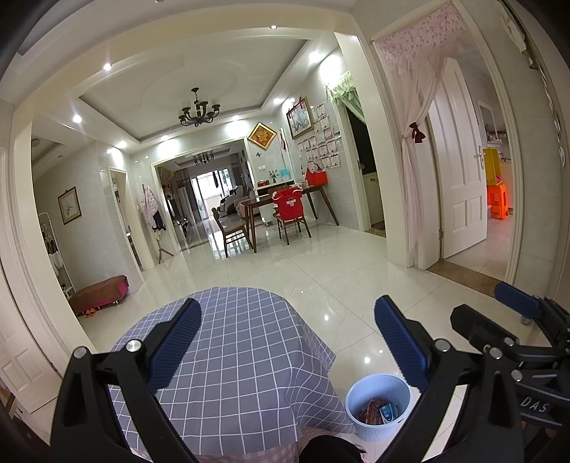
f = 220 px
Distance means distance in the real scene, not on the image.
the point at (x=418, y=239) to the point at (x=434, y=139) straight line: 2.8 feet.
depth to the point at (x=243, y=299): 2.1 feet.
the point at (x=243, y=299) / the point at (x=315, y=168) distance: 10.7 feet.
